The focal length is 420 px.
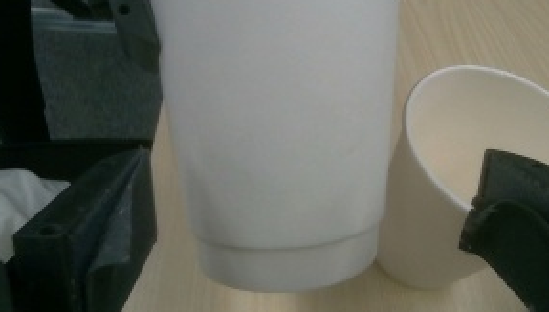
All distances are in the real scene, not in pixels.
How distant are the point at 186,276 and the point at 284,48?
0.574 feet

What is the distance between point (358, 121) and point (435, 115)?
4.79 inches

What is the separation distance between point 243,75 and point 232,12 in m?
0.01

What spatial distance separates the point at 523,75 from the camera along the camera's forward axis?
1.179 feet

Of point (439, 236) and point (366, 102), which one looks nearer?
point (366, 102)

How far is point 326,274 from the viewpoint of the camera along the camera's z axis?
119 millimetres

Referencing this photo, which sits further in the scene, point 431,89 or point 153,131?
point 153,131

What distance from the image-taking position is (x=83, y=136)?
0.99 m

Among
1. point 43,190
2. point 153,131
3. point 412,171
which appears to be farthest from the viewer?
point 153,131

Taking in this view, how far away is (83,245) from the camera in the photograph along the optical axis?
2.57 inches

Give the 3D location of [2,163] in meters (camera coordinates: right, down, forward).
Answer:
(-0.288, 0.008, 0.440)

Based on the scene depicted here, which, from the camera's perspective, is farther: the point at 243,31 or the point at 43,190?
the point at 43,190

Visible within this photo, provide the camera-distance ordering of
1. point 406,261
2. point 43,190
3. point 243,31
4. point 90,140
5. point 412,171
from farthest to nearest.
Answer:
point 90,140
point 43,190
point 406,261
point 412,171
point 243,31

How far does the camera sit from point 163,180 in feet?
0.89

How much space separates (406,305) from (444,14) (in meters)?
0.29

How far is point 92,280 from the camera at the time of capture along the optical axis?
0.216 ft

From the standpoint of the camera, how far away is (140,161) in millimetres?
86

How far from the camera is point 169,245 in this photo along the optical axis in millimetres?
248

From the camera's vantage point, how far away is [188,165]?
4.70 inches

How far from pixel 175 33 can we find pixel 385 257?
183 millimetres

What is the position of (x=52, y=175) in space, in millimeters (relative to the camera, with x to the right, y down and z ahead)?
(-232, 20, 435)

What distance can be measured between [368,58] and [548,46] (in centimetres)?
37.1

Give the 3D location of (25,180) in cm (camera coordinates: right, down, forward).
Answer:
(-21.0, 2.1, 35.2)
